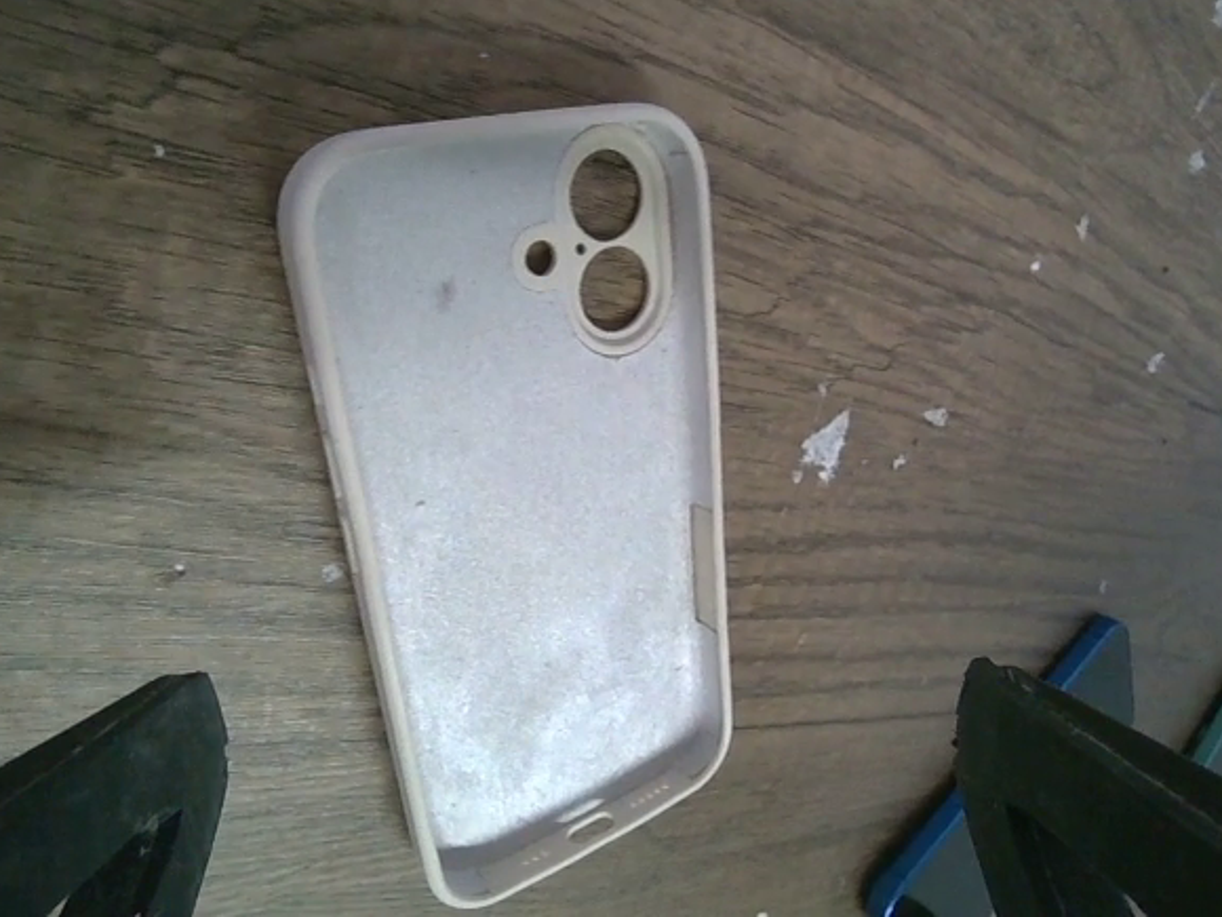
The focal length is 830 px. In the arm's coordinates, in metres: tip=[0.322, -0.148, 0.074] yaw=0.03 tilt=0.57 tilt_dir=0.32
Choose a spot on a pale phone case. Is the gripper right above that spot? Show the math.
Pale phone case: at (525, 454)
Where the gripper would land: (397, 527)
Gap right in the image ≈ 0.027 m
Gap up in the image ≈ 0.009 m
Image right, in the arm's axes = (cos(yaw), sin(yaw)) = (cos(0.03), sin(0.03)) = (1.000, 0.030)
Image up, in the arm's axes = (-sin(yaw), cos(yaw)) = (-0.030, 1.000)
Move = gap right × image right + gap up × image up = 0.027 × (1.000, 0.030) + 0.009 × (-0.030, 1.000) = (0.027, 0.010) m
Goal = tip + move = (0.322, -0.148) + (0.027, 0.010) = (0.349, -0.138) m
Distance to move = √(0.027² + 0.010²) = 0.029 m
Lined up (within 0.02 m)? 0.029 ≥ 0.02, so no
